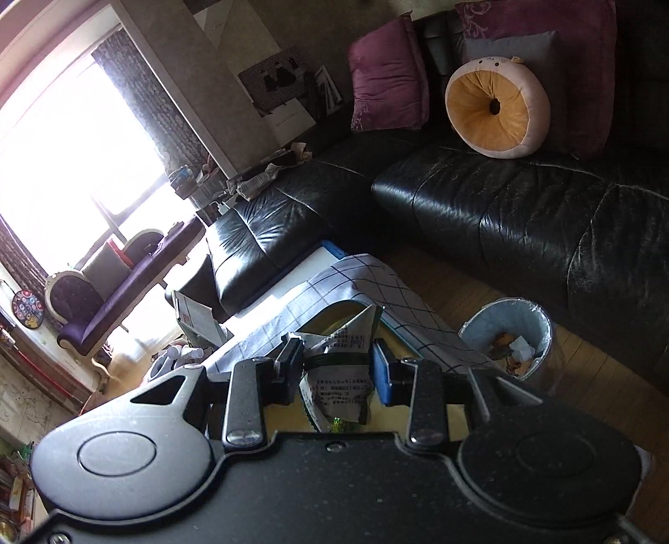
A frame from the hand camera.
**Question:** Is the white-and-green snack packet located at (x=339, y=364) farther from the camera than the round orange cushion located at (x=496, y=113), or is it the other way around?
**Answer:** round orange cushion

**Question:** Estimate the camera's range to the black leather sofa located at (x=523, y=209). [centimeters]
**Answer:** 61.8

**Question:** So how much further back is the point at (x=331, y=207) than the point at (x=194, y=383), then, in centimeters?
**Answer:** 107.7

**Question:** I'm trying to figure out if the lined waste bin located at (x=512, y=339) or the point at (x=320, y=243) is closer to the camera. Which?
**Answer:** lined waste bin located at (x=512, y=339)

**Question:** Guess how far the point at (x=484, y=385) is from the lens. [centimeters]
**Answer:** 7.4

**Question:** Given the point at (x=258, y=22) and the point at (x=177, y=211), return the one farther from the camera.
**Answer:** point at (x=177, y=211)

